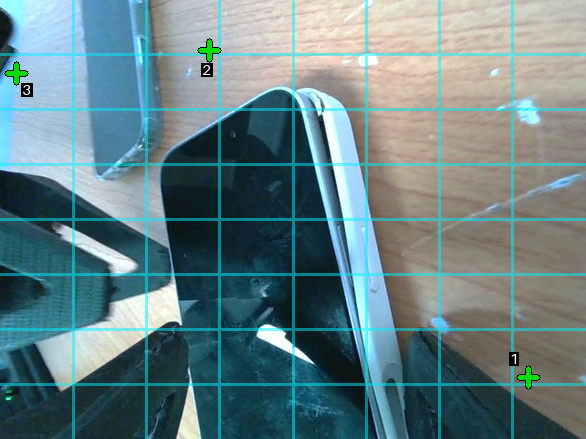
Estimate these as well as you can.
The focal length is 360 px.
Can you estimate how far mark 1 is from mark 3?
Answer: 581 mm.
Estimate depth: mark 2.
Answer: 167 mm.
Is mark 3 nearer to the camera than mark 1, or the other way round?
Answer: Mark 1.
